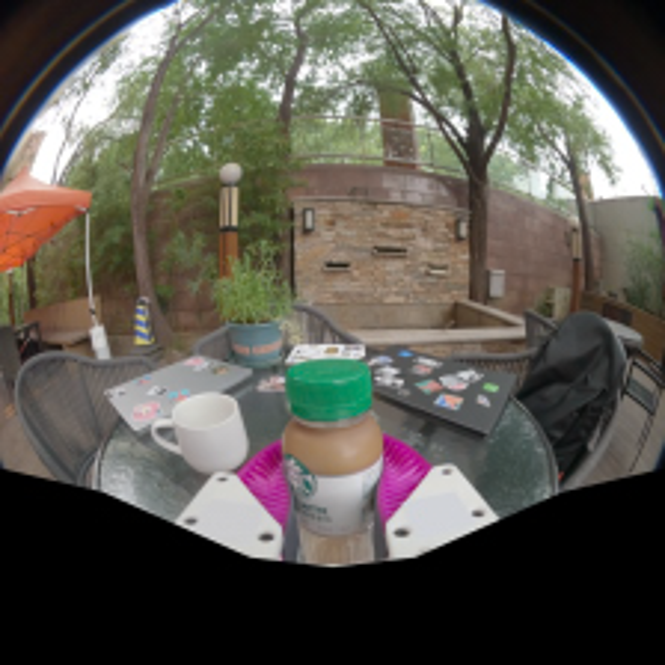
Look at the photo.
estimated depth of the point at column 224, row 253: 230 centimeters.
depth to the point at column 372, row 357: 64 centimeters.
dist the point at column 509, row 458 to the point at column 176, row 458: 48 centimeters.
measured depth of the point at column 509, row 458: 27 centimeters.
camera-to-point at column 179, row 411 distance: 28 centimeters.
